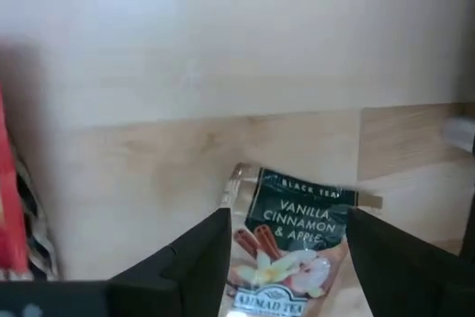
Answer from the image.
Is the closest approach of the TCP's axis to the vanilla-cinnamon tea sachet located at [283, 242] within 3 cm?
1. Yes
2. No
1
